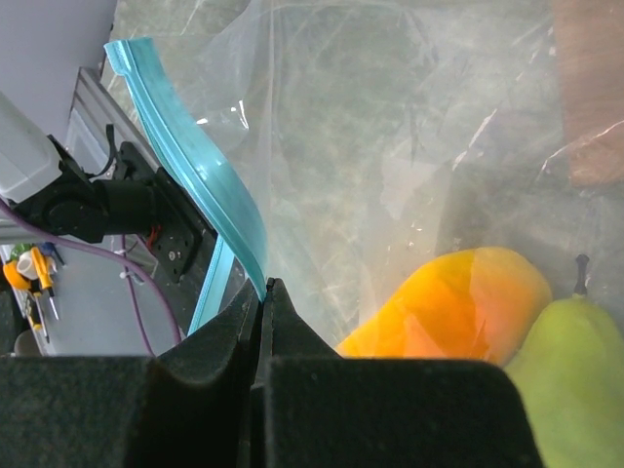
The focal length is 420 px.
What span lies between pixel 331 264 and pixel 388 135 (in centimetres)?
10.4

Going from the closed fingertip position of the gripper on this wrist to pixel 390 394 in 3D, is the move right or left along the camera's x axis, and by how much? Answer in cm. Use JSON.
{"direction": "right", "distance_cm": 2.2}

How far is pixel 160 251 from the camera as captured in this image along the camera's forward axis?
0.47 metres

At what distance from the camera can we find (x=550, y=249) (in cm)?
23.0

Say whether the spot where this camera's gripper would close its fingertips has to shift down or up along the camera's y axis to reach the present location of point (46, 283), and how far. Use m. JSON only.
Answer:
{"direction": "down", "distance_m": 0.073}

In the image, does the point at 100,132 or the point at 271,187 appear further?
the point at 100,132

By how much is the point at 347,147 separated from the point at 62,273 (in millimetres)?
630

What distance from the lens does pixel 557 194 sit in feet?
0.74

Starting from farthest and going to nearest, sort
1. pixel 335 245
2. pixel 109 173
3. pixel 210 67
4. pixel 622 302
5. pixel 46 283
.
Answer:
1. pixel 46 283
2. pixel 109 173
3. pixel 210 67
4. pixel 335 245
5. pixel 622 302

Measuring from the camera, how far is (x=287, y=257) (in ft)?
1.17

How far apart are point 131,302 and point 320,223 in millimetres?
341

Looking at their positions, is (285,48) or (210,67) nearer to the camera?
(285,48)

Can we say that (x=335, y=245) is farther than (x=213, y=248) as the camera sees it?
No

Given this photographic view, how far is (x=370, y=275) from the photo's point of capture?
30.3 cm

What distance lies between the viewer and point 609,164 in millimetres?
201

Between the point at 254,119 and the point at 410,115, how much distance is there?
0.497ft

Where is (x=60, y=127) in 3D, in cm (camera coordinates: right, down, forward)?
(-41.1, -17.4, 65.8)

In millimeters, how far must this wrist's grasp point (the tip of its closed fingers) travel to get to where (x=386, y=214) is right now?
161

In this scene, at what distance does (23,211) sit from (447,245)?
0.35 meters

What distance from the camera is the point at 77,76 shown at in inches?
24.54

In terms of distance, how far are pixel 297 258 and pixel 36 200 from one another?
24.0 centimetres

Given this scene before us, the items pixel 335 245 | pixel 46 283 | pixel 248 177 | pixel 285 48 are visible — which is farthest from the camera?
pixel 46 283

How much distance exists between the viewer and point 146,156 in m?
0.49

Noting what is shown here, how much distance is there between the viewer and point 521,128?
0.23m

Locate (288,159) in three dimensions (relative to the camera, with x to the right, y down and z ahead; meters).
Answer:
(-0.020, -0.061, 0.349)

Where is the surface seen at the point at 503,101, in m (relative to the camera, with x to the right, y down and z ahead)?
(0.105, -0.073, 0.240)

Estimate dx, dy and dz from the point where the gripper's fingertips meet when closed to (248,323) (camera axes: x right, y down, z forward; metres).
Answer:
(0.002, 0.003, -0.050)
